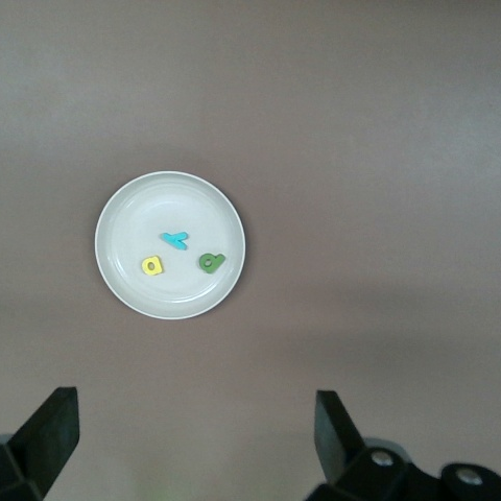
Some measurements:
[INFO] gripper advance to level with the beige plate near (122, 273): 15.6 inches
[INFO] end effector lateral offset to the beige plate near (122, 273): 5.1 inches left
